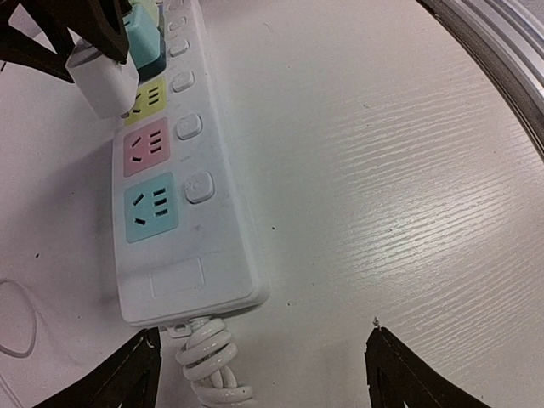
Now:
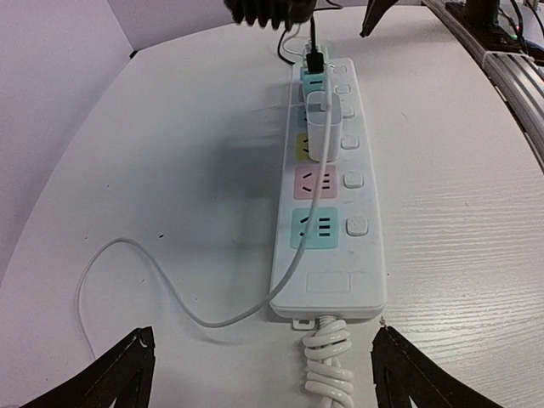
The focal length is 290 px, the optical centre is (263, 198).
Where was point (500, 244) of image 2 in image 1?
[426, 147]
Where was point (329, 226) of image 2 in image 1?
[165, 199]
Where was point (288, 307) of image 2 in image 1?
[141, 321]
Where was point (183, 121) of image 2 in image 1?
[39, 128]
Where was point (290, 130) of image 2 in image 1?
hidden
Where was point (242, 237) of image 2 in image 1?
[101, 239]
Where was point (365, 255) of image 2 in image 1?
[216, 225]
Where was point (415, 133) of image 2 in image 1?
[278, 42]
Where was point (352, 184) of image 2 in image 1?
[187, 133]
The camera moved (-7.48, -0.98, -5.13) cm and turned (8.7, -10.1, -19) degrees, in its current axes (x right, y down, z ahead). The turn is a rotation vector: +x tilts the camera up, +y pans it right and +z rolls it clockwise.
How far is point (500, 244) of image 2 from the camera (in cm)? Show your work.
Match in image 1: (426, 147)
Lens distortion: too large to triangulate
Estimated depth ≈ 18.6 cm
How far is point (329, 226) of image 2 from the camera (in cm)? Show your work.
Match in image 1: (165, 199)
Lens distortion: small
With the camera's turn undone = (165, 199) rotated by (-8.7, 10.1, 19) degrees = (216, 219)
Shift in x = 216 − 329 = -113 px
Pixels from centre = 216 − 263 = -47 px
Depth = (focal length × move right − pixels from centre × move ahead) / shift = (290 × (-7.48) − (-47) × (-5.13)) / (-113) = (-2169.2 − 241.11) / (-113) = -2410.31 / (-113) = 21.3 cm
